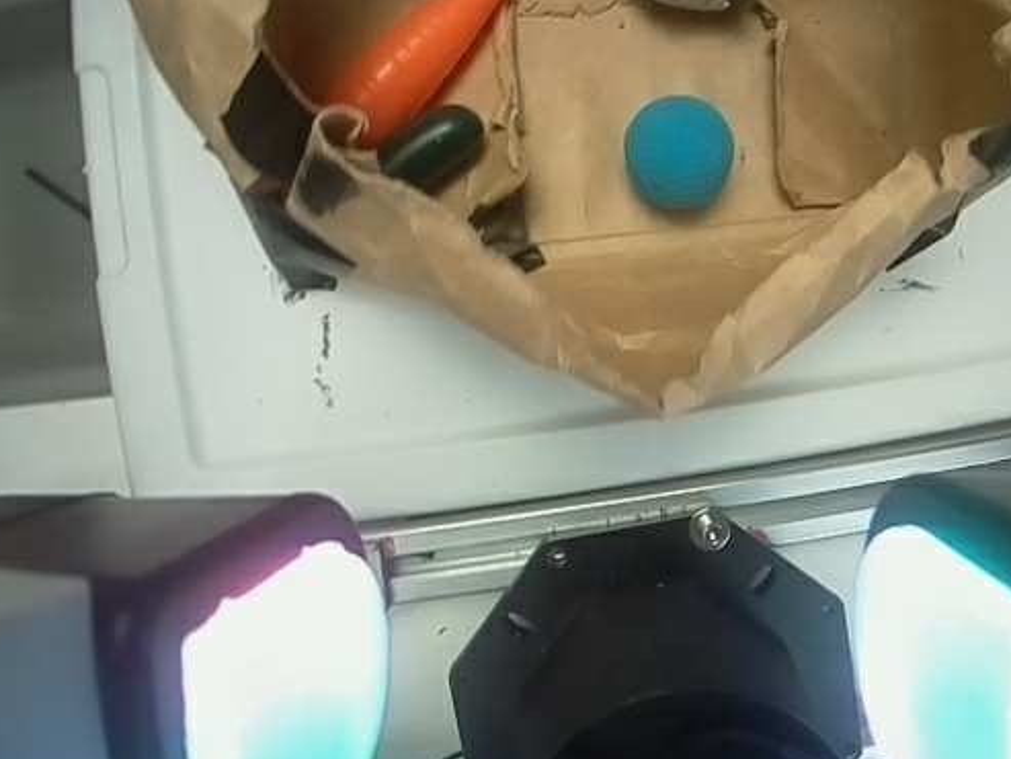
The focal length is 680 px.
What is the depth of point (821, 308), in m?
0.152
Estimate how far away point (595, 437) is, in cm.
26.8
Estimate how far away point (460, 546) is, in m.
0.268
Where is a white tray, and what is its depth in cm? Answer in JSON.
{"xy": [581, 415], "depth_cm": 26.8}
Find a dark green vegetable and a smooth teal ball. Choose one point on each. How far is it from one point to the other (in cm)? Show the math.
Dark green vegetable: at (429, 146), depth: about 24.6 cm
Smooth teal ball: at (677, 154), depth: about 24.1 cm
Gap across the image: about 9.0 cm
Depth gap = 24.6 - 24.1 = 0.5 cm
Total distance = sqrt(gap across the image^2 + depth gap^2) = sqrt(9.0^2 + 0.5^2) = 9.0 cm
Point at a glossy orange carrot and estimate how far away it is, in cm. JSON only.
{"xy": [421, 40], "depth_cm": 25.0}
